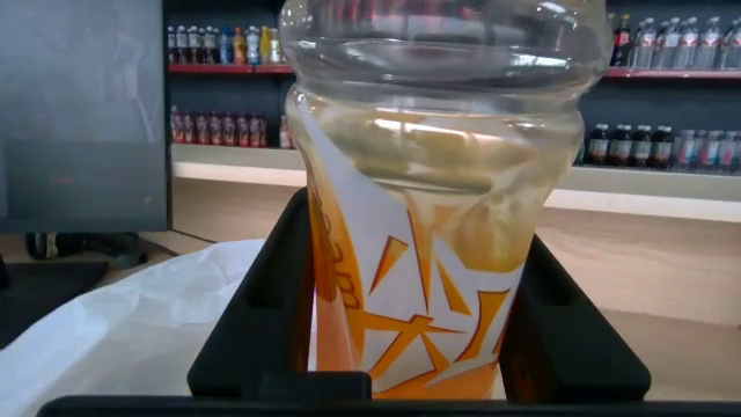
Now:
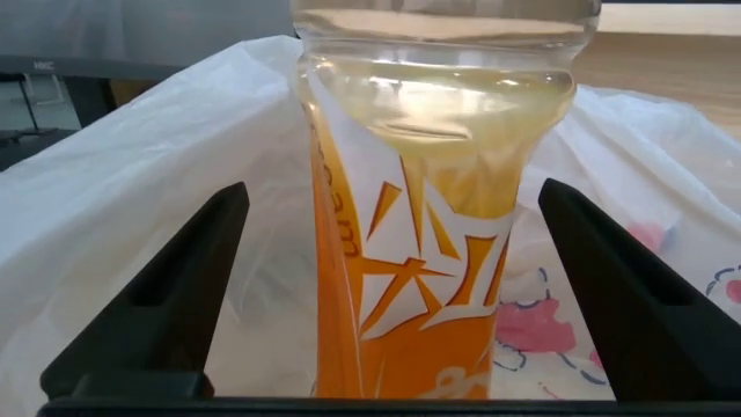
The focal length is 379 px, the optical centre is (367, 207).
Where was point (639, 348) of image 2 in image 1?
on the gripper
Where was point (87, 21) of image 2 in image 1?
out of view
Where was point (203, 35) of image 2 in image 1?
[93, 198]
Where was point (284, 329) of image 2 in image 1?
out of view
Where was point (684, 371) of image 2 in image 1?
on the gripper
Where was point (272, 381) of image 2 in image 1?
out of view
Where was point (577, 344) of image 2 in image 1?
out of view
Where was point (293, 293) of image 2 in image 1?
out of view
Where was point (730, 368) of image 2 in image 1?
on the gripper
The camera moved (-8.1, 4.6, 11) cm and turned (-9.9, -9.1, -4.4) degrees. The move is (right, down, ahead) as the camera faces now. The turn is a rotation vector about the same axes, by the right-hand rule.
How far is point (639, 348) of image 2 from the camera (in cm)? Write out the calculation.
Match in image 1: it moves with the camera, so can't triangulate
Depth by eye ≈ 7.7 cm
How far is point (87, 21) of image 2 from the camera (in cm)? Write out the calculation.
Match in image 1: out of view, so can't triangulate
Depth by eye ≈ 33.2 cm
